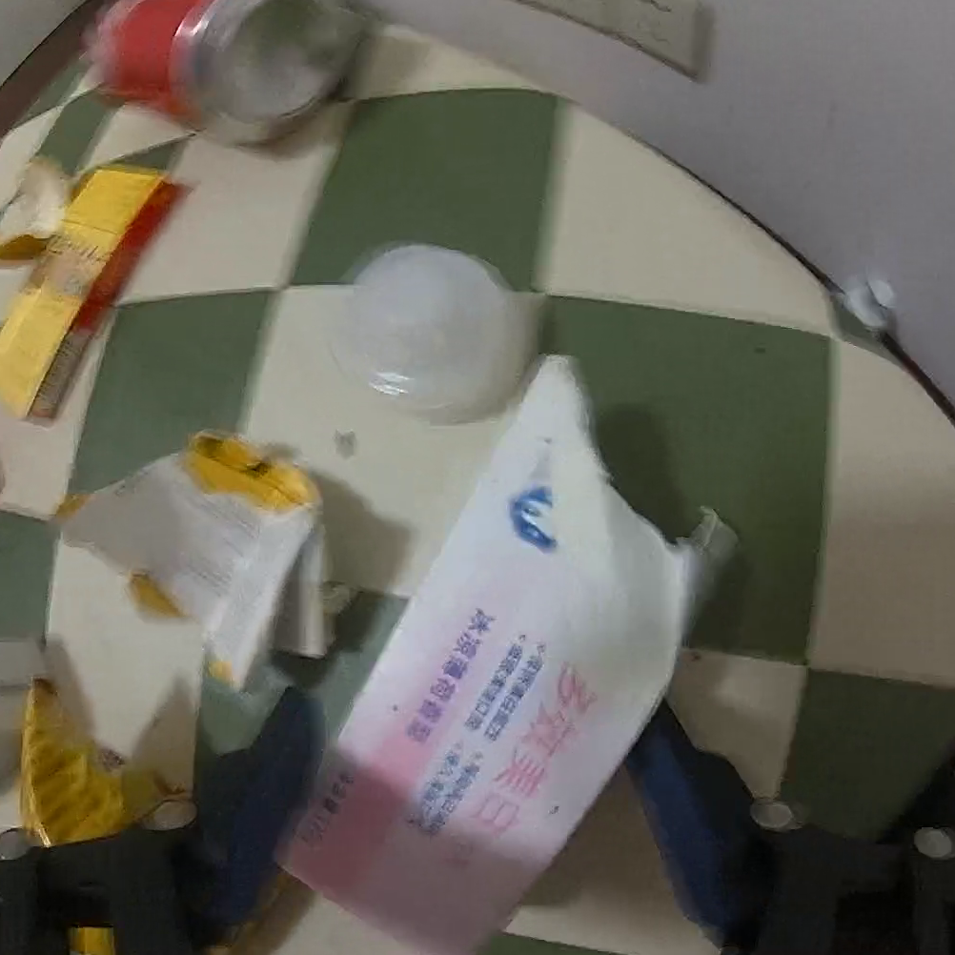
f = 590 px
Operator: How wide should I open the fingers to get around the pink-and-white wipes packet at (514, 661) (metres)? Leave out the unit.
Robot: 0.047
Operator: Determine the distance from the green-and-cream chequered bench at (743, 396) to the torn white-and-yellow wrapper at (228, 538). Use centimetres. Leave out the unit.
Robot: 13.1
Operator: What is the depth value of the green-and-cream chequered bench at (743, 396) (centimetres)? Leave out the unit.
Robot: 12.9
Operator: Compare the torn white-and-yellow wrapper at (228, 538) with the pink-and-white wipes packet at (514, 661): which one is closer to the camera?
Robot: pink-and-white wipes packet
